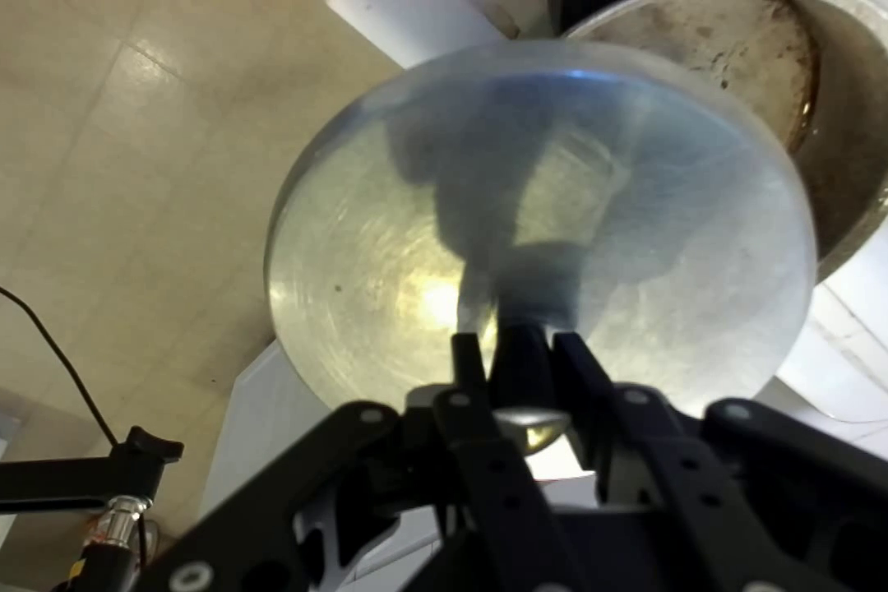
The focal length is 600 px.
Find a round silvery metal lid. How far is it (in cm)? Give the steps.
Location: (540, 186)
Endpoints: (272, 220), (812, 231)
Size in the image = √((812 - 272)² + (231 - 220)²) = 540 px
True size ≈ 13.2 cm
Distance = focal length · true size / size in the image = 600 · 13.2 / 540 = 14.7 cm
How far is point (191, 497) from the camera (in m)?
2.309
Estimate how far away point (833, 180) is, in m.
0.241
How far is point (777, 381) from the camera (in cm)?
41.4
